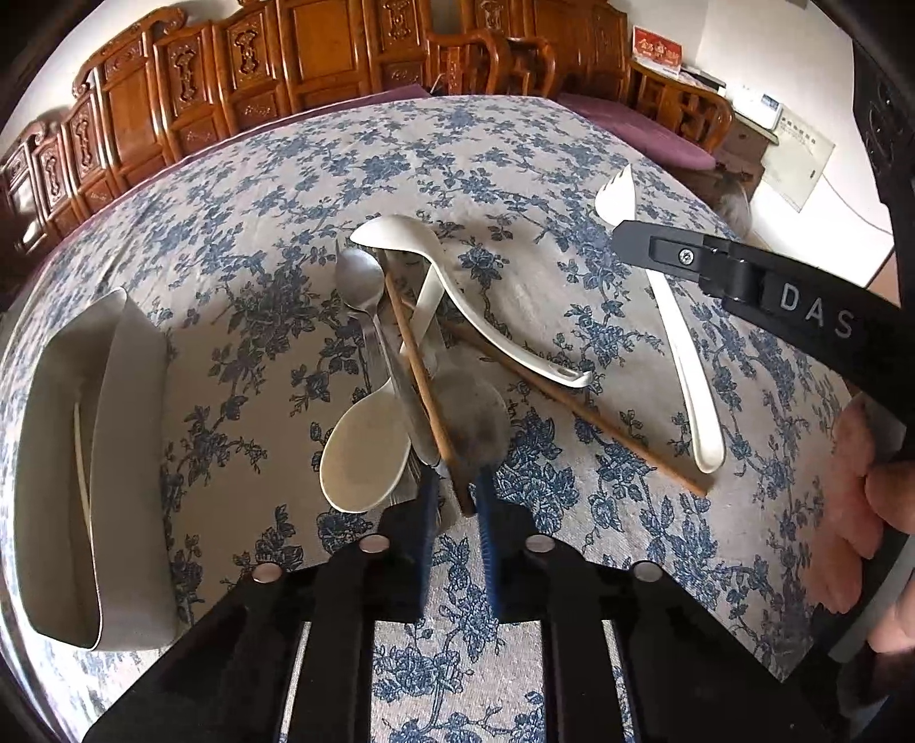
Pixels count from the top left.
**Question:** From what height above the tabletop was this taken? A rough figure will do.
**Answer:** The camera is at 149 mm.

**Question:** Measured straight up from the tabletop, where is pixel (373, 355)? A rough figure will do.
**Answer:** It's 0 mm up.

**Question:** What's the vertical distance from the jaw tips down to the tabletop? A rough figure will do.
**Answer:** I'd estimate 18 mm.

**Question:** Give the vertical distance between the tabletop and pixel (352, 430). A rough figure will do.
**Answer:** Its height is 22 mm.

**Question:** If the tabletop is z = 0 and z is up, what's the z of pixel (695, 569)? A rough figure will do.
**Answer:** Its height is 0 mm.

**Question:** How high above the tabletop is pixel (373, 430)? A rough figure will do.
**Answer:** Its height is 19 mm.

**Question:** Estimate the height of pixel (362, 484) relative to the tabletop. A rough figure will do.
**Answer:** It's 26 mm up.

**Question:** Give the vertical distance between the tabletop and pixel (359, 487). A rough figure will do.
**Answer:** Its height is 27 mm.

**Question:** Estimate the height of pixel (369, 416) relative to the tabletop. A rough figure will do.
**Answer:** It's 18 mm up.

